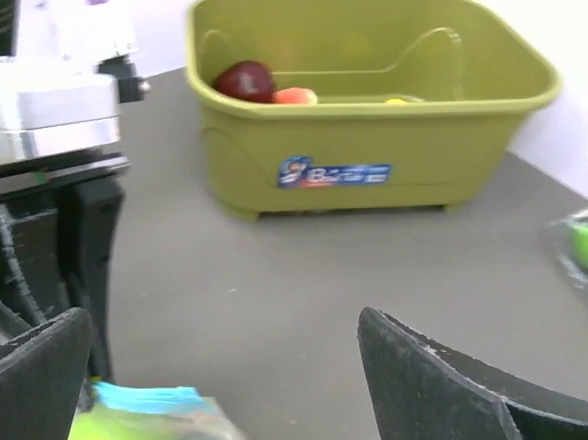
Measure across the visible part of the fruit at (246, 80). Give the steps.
True span ~ 7.2 cm
Opposite edges: (222, 74), (274, 87)
Span in the image = sqrt((274 - 222)**2 + (87 - 74)**2) = 54 px
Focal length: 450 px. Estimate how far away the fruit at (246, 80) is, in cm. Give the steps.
Distance = focal length * true span / span in the image = 450 * 7.2 / 54 = 60.0 cm
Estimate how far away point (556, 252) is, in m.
0.513
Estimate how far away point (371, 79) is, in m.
0.662
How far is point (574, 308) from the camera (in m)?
0.467
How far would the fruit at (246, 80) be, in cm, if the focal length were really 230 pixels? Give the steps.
Distance = focal length * true span / span in the image = 230 * 7.2 / 54 = 30.7 cm
